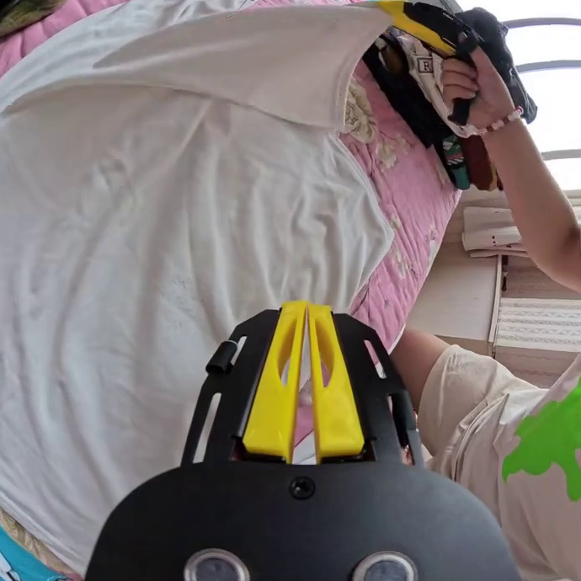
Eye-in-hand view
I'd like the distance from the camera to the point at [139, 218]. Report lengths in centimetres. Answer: Around 17.1 cm
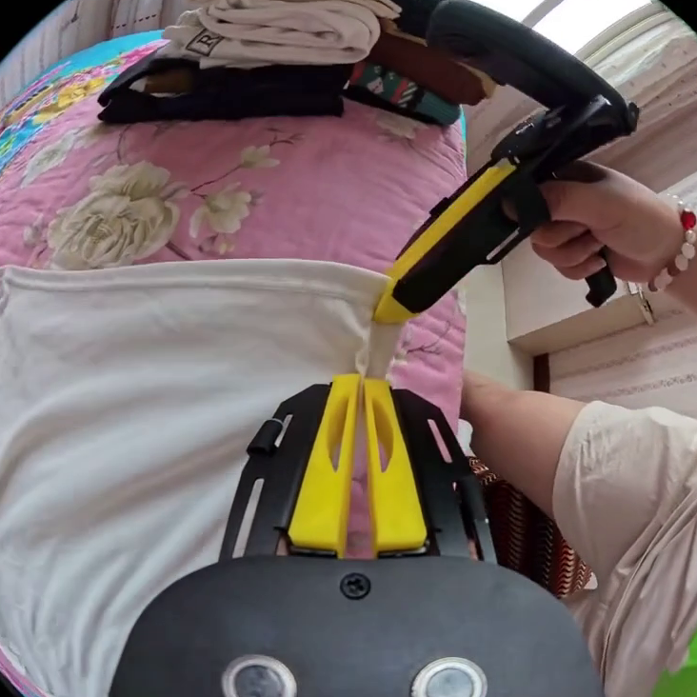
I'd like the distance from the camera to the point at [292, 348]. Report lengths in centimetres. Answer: Around 22.4 cm
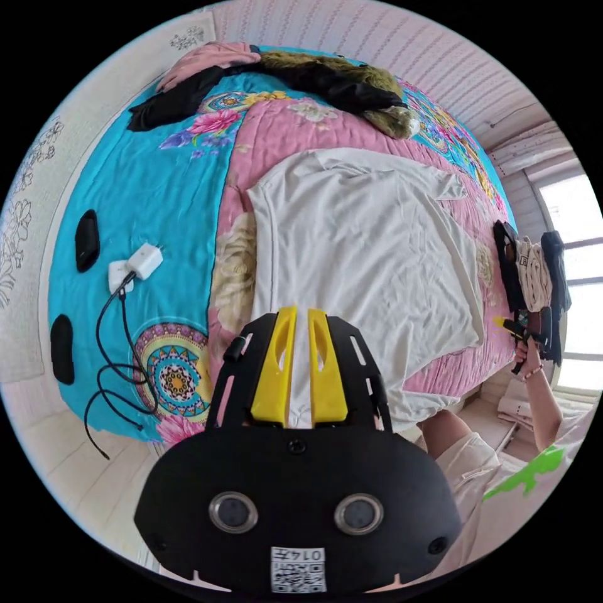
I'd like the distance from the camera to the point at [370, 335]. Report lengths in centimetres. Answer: Around 28.4 cm
